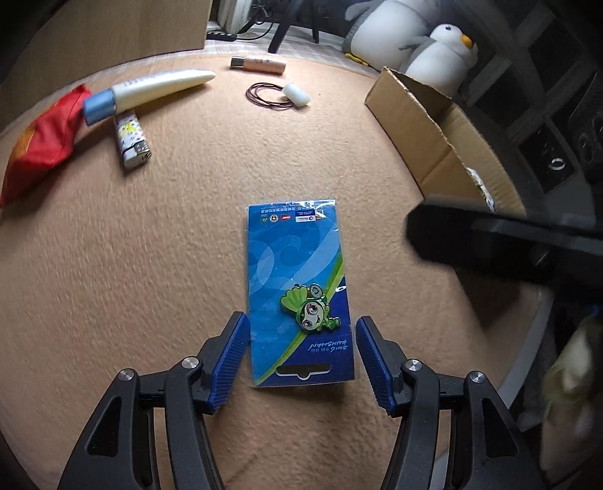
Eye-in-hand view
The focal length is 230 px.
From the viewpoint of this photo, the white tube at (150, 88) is 13.4 cm away.
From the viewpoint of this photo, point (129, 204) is 12.4 cm away.
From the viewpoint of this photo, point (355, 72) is 31.6 cm away.
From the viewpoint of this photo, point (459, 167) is 16.4 cm away.
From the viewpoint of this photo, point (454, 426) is 5.4 cm away.
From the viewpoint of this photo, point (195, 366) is 7.3 cm away.
